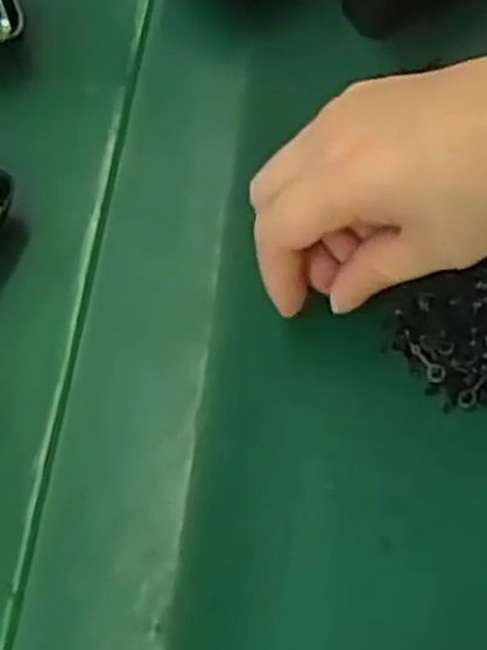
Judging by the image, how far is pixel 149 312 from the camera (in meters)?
0.34

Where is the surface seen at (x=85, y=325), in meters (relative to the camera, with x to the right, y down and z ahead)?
(-0.062, 0.000, 0.348)

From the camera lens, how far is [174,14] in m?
0.39

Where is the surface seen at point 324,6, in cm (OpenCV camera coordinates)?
(3.7, -14.7, 39.3)

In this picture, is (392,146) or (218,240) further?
(218,240)

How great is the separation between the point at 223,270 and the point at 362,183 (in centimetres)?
9.6

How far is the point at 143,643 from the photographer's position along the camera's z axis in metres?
0.28

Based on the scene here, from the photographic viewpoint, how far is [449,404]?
316mm

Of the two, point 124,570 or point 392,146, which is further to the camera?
point 124,570

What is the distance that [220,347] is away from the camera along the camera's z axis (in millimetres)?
325

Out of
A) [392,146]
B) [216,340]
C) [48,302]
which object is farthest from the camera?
[48,302]

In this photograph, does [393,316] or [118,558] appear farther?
[393,316]

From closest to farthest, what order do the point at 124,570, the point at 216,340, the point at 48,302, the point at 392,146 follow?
the point at 392,146 → the point at 124,570 → the point at 216,340 → the point at 48,302

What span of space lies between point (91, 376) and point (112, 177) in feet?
0.31

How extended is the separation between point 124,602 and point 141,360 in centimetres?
8.6

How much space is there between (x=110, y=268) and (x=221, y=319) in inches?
2.26

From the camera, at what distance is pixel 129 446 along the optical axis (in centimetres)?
31.4

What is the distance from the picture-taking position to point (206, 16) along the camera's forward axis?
389mm

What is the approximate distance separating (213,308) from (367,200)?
0.09 meters

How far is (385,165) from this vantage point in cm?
25.5

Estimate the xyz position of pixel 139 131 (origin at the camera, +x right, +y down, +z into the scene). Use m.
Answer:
(-0.046, -0.086, 0.383)

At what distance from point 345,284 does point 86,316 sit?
106mm

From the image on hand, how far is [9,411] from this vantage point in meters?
0.34
